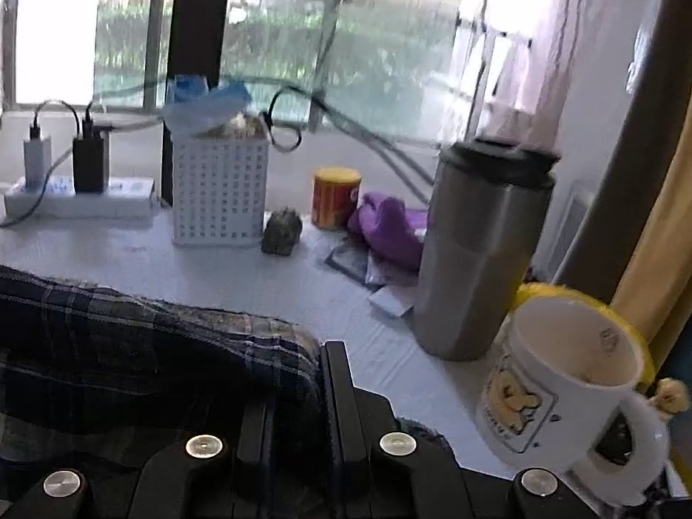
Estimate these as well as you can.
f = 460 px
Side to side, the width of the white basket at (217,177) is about 9.3cm.
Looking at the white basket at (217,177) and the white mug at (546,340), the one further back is the white basket.
